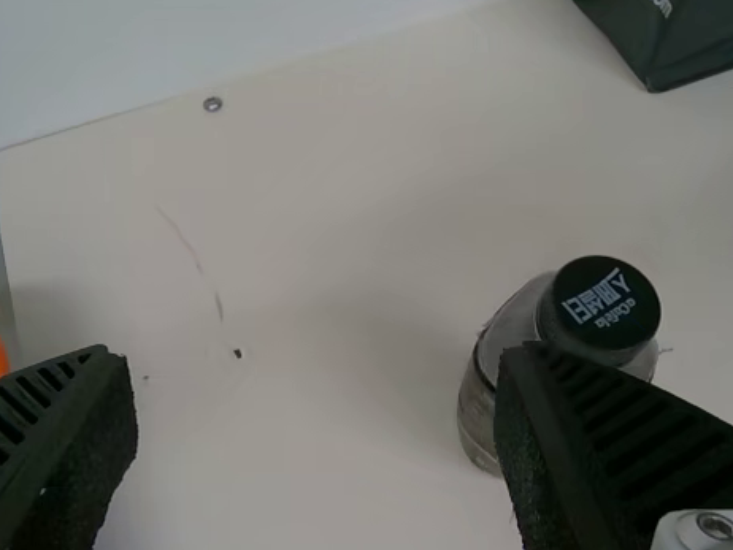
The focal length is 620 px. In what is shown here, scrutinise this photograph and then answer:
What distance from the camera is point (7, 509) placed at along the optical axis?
0.075 m

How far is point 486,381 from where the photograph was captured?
259 mm

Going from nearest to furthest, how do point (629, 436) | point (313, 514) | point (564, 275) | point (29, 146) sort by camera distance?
1. point (629, 436)
2. point (564, 275)
3. point (313, 514)
4. point (29, 146)

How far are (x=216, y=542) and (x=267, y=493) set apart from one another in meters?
0.037

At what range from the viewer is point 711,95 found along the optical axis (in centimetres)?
48.3

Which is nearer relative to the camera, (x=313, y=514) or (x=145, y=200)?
(x=313, y=514)

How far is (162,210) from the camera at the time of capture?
1.425 ft

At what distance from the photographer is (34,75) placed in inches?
16.72

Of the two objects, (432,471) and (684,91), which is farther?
(684,91)

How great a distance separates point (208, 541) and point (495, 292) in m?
0.229

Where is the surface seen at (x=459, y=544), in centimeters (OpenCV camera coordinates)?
(5.0, 14.6, 32.9)

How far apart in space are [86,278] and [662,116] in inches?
17.00

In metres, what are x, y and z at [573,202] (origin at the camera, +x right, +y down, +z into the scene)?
(0.144, -0.051, 0.436)

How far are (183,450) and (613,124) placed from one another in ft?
1.245

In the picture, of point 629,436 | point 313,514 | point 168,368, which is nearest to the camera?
point 629,436

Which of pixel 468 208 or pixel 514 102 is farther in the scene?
pixel 514 102

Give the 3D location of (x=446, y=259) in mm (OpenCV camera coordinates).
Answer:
(53, -10, 414)

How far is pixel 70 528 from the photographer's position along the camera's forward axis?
3.51 inches

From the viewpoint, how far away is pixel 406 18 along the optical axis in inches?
20.06

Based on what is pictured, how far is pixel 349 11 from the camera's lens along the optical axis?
484 mm

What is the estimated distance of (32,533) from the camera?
7.7 centimetres

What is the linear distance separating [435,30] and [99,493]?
0.489m

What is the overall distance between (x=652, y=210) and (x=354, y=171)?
210mm
